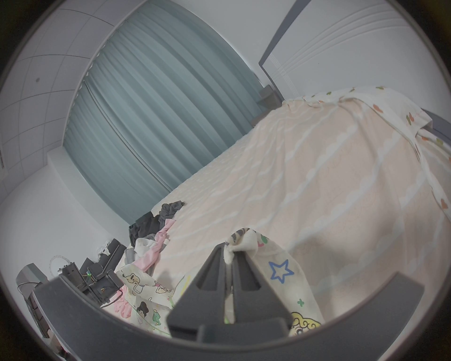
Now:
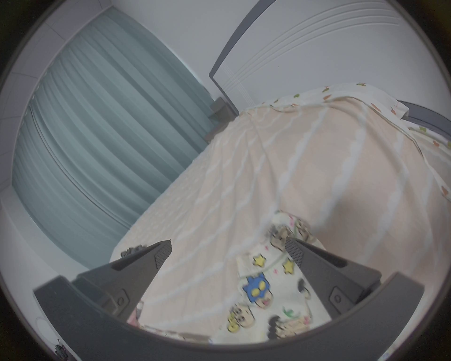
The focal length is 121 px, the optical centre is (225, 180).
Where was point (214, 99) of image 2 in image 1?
[263, 86]
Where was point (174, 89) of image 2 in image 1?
[225, 74]
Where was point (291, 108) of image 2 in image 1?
[317, 104]
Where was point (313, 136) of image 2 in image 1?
[317, 127]
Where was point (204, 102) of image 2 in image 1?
[254, 88]
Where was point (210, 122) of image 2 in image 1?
[258, 108]
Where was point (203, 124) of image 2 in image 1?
[250, 109]
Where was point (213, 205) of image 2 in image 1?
[243, 174]
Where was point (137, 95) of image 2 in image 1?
[191, 77]
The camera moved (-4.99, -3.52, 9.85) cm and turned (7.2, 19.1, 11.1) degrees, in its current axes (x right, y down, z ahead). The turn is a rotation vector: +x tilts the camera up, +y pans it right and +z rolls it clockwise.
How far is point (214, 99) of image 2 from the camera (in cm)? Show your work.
Same point in image 1: (263, 86)
Lens distortion: too large to triangulate
Depth by eye ≈ 110.8 cm
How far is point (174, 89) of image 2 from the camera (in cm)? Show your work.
Same point in image 1: (225, 74)
Lens distortion: too large to triangulate
Depth by eye ≈ 99.2 cm
